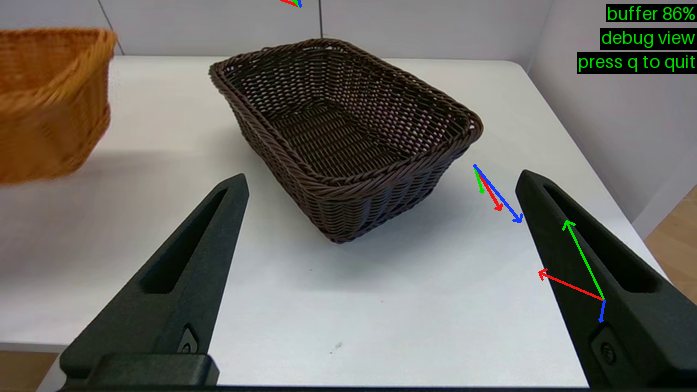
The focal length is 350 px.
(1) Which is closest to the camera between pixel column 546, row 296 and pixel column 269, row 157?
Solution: Pixel column 546, row 296
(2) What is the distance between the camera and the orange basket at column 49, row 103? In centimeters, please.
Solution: 25.2 cm
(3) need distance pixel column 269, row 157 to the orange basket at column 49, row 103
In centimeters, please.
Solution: 17.7 cm
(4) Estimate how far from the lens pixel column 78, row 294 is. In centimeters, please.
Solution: 29.9 cm
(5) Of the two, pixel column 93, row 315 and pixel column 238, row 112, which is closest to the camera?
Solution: Pixel column 93, row 315
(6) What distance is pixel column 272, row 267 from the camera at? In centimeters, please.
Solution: 31.9 cm
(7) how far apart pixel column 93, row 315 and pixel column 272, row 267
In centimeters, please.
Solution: 14.7 cm
